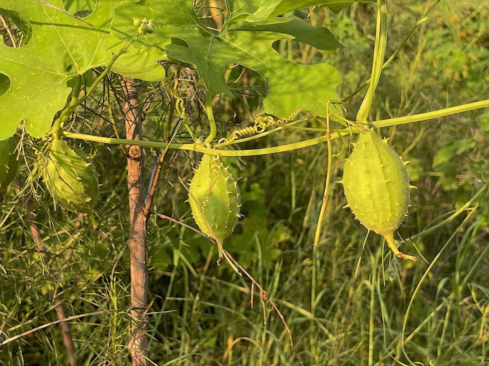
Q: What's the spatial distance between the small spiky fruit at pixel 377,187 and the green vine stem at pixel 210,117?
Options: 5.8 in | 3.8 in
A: 3.8 in
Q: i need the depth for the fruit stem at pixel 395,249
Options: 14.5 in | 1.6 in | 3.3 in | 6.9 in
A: 14.5 in
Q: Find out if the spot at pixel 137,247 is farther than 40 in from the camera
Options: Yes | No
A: No
